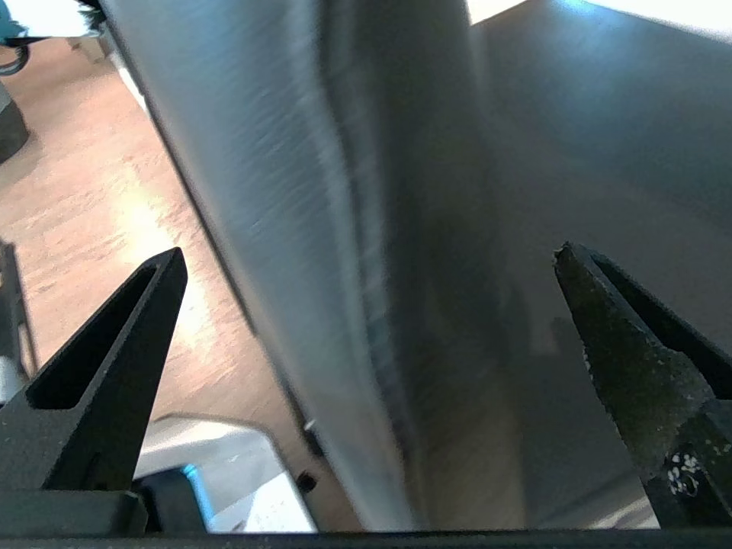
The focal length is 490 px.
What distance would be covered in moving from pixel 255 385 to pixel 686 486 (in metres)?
0.863

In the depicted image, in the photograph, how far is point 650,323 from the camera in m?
0.096

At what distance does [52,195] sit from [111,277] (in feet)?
1.669

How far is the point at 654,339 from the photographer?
0.089m

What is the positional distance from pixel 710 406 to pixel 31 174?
189.4 centimetres

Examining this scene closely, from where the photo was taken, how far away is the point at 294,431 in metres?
0.817

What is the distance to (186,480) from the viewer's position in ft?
1.818

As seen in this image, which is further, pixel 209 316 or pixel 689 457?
pixel 209 316

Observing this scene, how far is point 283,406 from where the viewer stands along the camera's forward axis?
84.9 centimetres

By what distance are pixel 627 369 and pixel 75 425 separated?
0.095 metres

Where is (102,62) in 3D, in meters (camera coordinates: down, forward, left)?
(-0.933, 2.072, 1.163)

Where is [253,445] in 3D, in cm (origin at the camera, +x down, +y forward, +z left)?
(20.5, 57.7, 13.6)

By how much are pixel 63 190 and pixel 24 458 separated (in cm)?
165.9

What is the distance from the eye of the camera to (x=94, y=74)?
200.7cm

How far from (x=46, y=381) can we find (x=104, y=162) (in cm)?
167.1

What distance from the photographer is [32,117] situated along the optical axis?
5.981 feet

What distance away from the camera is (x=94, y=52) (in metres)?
2.109

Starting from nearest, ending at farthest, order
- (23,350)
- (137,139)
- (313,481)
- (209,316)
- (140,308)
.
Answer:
(140,308) → (23,350) → (313,481) → (209,316) → (137,139)

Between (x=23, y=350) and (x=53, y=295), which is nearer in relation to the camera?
(x=23, y=350)

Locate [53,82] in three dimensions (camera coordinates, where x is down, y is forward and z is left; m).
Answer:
(-0.830, 2.015, 1.352)

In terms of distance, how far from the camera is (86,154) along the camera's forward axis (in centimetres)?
156.4

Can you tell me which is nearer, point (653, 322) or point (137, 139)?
point (653, 322)

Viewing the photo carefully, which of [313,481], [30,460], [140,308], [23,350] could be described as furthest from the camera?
[313,481]
